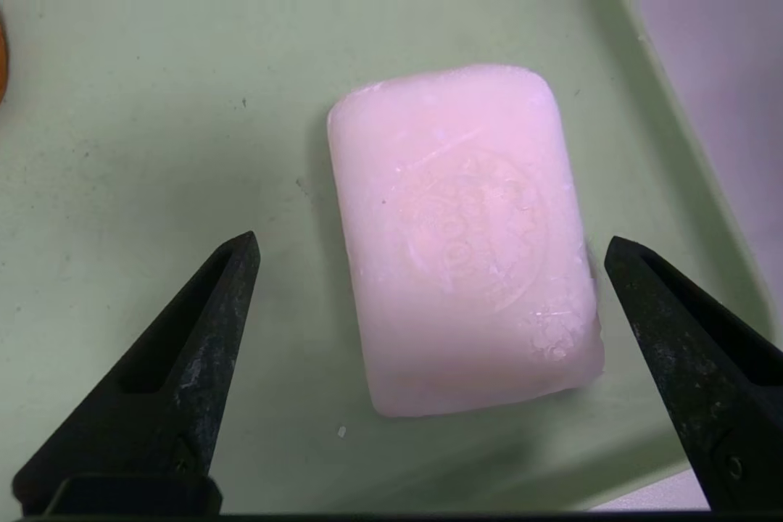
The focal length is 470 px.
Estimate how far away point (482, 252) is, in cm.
11.4
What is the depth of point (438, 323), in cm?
11.4
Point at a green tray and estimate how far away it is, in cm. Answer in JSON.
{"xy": [147, 153], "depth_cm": 14.7}
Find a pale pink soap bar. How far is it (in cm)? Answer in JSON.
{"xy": [473, 285], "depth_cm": 11.4}
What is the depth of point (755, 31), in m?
0.148
